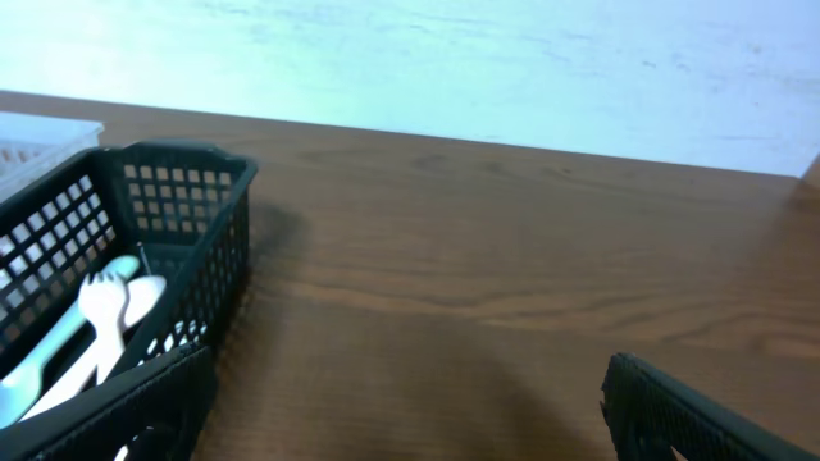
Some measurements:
What is the current distance between the fingertips and the fork seen at x=104, y=292, in centimetres?
Answer:
27.4cm
How much more forward travel do the fingers need to be level with the white spoon seen at x=146, y=287, in centimetres?
Answer:
17.9cm
quick check: the black basket seen at x=151, y=196 left or right of the tool tip
Answer:
Left
